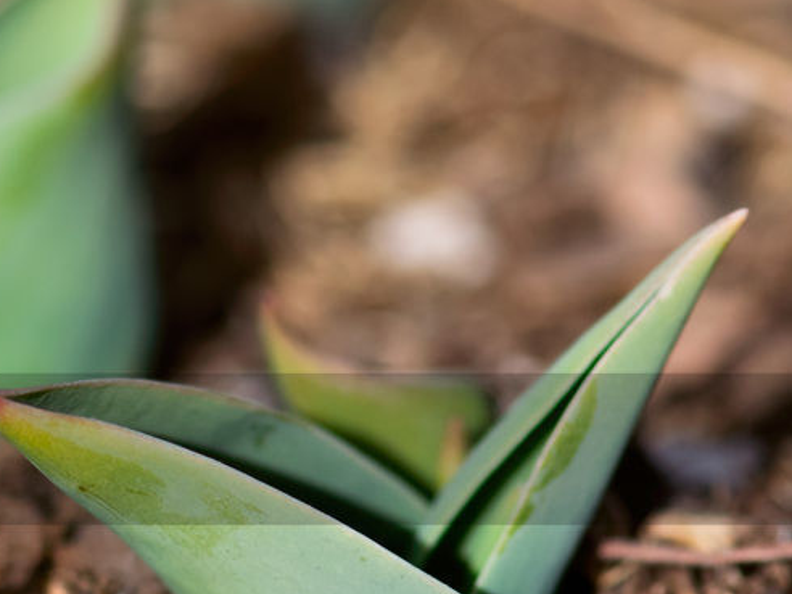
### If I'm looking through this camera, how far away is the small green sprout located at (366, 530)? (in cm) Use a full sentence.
The camera is separated from the small green sprout located at (366, 530) by 25.6cm.

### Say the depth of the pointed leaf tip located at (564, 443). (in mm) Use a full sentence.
The z-distance from the camera to the pointed leaf tip located at (564, 443) is 238mm.

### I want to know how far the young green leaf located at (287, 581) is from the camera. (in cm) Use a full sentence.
The depth of the young green leaf located at (287, 581) is 24.3cm.

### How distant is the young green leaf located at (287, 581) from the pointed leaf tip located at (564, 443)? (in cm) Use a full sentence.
The actual distance between the pointed leaf tip located at (564, 443) and the young green leaf located at (287, 581) is close to 2.9cm.

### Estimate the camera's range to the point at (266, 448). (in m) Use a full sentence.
The depth of the point at (266, 448) is 0.251m.

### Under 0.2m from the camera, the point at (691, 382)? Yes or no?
No

